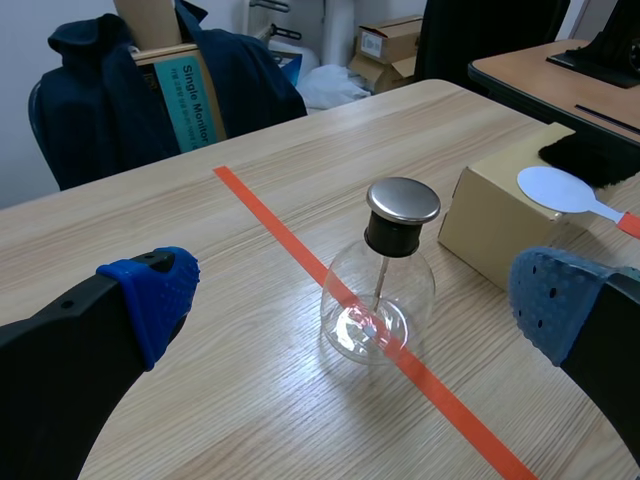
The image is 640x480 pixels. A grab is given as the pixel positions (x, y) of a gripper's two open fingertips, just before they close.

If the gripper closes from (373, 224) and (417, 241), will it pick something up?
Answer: No

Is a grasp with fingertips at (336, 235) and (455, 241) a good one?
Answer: Yes

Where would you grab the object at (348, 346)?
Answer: [[341, 211], [453, 256]]

